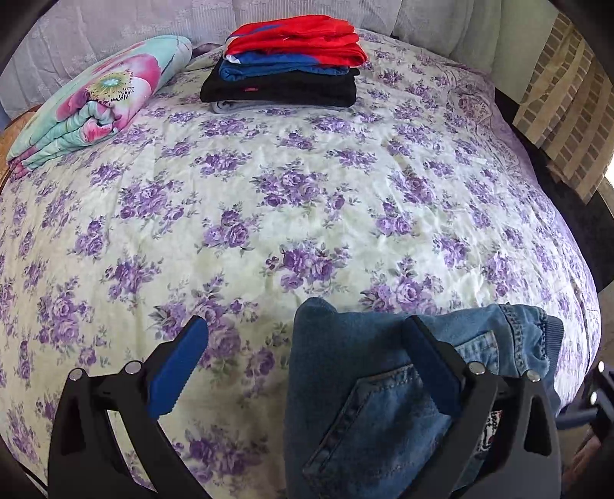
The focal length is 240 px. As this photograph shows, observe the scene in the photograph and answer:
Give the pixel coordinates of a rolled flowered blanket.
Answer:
(96, 104)

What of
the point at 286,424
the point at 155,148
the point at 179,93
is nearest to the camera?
the point at 286,424

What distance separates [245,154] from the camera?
26.1 cm

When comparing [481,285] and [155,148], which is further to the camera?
[155,148]

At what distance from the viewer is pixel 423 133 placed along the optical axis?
0.372 meters

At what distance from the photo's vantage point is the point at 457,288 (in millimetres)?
193

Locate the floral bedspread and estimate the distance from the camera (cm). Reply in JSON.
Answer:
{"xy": [269, 215], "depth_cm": 21.6}

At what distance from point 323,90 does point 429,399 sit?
424mm

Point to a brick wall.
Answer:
(564, 100)

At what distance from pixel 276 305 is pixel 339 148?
223 millimetres

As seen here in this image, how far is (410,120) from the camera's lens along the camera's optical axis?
397mm

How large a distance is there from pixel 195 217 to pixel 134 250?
0.224 ft

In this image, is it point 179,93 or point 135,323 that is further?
point 179,93

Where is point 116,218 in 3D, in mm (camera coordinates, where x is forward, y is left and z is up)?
(190, 198, 36)

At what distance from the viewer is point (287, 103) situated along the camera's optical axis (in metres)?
0.350

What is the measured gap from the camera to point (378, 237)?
213 millimetres

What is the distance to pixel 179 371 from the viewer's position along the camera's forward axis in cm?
7.7

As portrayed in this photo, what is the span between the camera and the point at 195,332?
0.099 meters

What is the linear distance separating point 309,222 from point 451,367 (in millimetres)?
171

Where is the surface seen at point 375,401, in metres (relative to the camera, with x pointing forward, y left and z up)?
(0.091, -0.034, -0.069)
